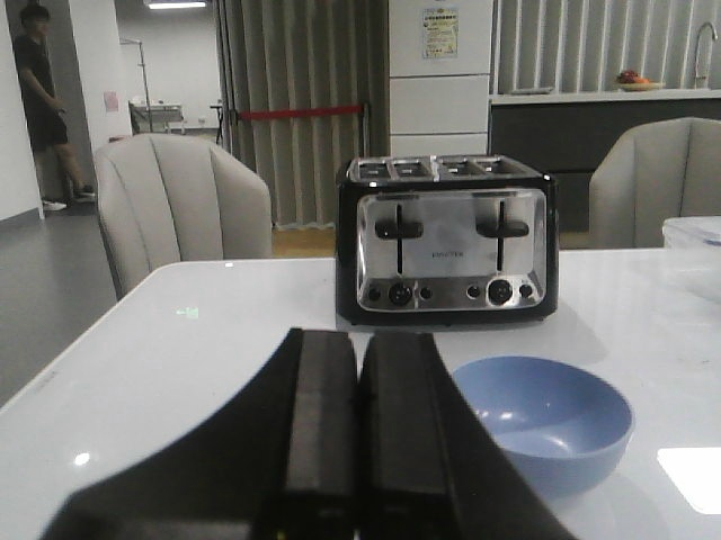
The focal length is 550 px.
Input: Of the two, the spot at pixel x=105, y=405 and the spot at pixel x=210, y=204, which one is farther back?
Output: spot at pixel x=210, y=204
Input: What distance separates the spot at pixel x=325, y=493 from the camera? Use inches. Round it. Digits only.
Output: 3
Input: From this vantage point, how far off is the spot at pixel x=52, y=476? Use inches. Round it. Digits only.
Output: 17
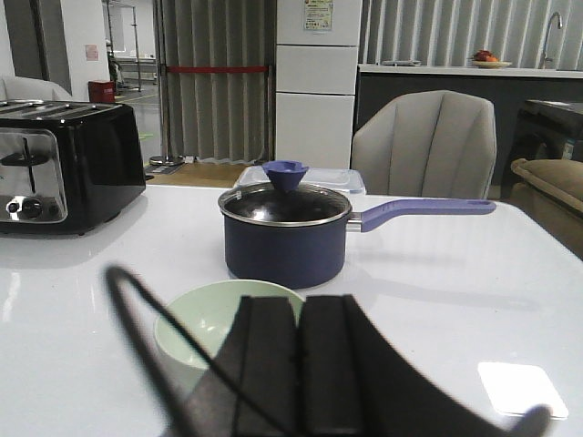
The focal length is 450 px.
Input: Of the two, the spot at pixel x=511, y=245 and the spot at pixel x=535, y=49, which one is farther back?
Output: spot at pixel x=535, y=49
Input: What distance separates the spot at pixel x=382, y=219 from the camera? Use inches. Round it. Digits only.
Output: 22
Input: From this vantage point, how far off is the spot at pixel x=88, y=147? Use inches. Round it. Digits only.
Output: 26
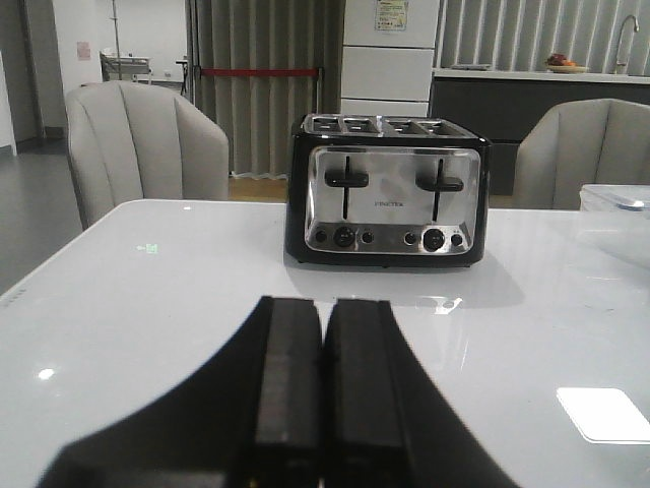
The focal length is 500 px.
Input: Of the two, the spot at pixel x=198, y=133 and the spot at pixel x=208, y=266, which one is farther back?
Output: spot at pixel x=198, y=133
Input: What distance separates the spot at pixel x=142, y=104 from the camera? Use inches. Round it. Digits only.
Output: 60
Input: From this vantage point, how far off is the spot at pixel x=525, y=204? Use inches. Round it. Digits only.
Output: 65
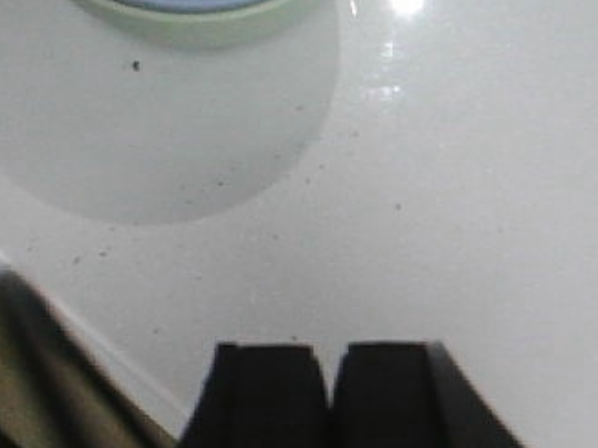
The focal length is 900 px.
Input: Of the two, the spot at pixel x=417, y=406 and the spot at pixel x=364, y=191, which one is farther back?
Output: spot at pixel x=364, y=191
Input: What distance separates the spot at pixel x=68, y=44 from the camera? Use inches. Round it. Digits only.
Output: 14
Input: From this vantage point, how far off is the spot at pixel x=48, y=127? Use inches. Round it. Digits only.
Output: 13
